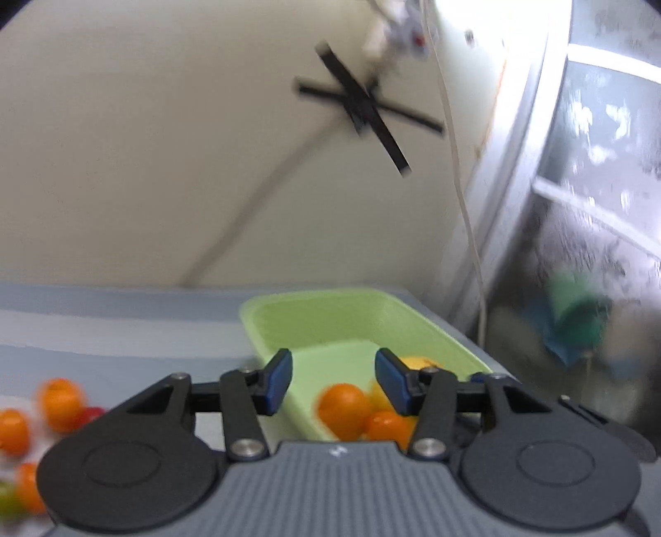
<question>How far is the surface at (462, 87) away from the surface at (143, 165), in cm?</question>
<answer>about 44.1 cm</answer>
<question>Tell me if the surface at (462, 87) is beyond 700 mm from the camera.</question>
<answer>no</answer>
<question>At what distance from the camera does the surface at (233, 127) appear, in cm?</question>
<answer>about 27.7 cm</answer>
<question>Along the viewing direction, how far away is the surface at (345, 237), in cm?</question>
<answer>about 41.5 cm</answer>
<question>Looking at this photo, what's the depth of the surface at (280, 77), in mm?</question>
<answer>about 269 mm</answer>
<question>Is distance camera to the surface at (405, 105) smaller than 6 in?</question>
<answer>no</answer>
